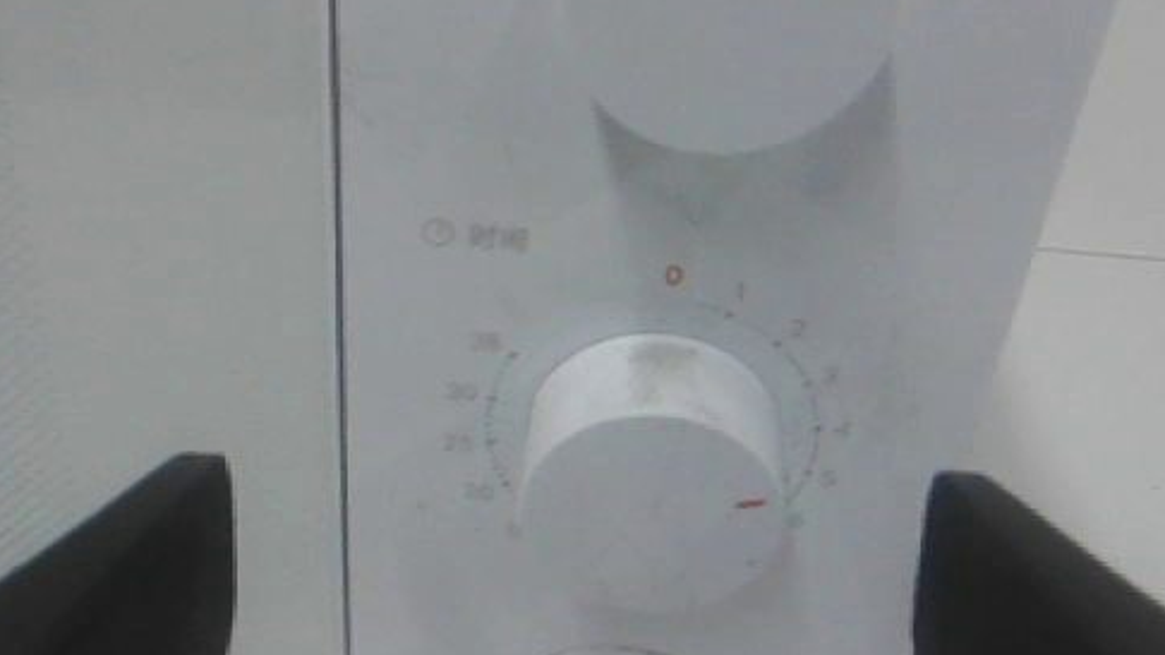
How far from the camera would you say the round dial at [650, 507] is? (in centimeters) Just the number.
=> 16.1
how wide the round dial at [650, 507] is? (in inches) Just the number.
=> 1.3
